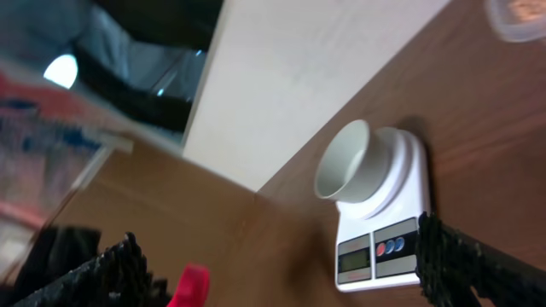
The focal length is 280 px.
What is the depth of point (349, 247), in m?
0.38
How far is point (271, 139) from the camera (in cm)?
90.9
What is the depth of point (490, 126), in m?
0.29
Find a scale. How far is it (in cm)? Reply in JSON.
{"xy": [376, 259], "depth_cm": 32.4}
